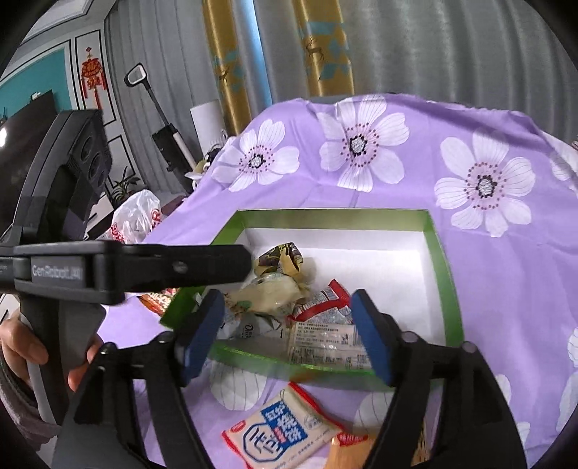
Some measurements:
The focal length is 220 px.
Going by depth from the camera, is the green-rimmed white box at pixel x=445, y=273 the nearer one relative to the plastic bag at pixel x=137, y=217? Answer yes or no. Yes.
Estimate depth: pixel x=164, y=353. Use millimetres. Approximately 65 millimetres.
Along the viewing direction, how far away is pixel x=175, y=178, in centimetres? Approximately 169.2 centimetres.
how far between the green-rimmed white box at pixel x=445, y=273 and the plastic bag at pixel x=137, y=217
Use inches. Straight line: 35.0 inches.
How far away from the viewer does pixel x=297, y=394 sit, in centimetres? 16.4 centimetres, roughly.
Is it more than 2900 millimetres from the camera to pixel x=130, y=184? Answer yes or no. No.
